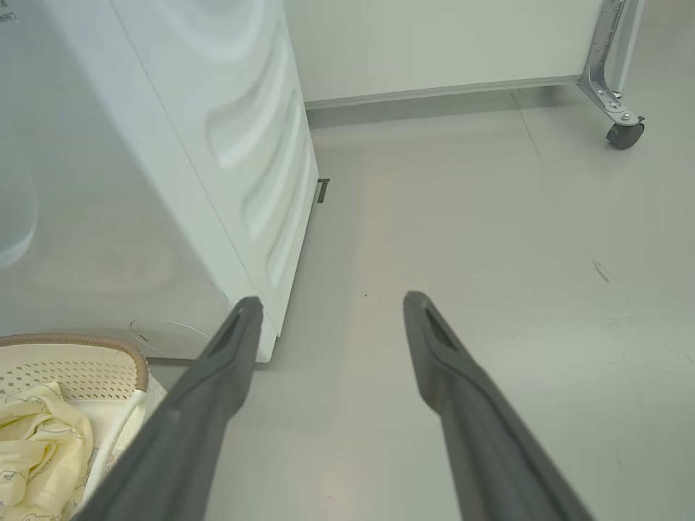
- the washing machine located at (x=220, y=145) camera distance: 349 mm
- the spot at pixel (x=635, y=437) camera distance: 390 mm
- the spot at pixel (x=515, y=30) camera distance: 699 mm
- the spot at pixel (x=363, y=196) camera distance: 717 mm
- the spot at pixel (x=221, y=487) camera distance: 409 mm
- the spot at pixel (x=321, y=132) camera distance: 898 mm
